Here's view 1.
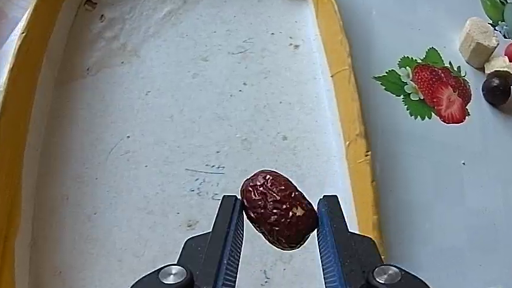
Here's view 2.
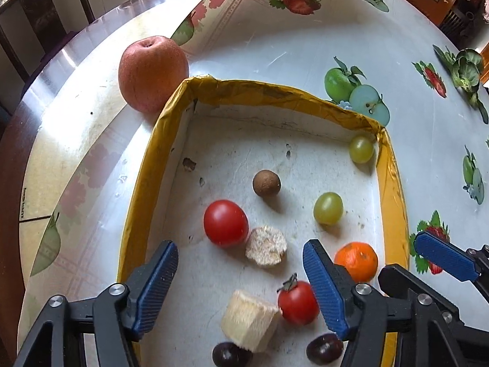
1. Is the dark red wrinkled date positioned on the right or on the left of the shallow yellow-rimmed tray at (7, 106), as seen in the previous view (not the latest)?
right
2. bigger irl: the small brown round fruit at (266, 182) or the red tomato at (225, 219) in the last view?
red tomato
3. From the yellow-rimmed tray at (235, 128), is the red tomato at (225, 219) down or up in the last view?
down
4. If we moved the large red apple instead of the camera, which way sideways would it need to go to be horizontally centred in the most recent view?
right
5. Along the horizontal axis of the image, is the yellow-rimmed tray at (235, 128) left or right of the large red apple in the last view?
right
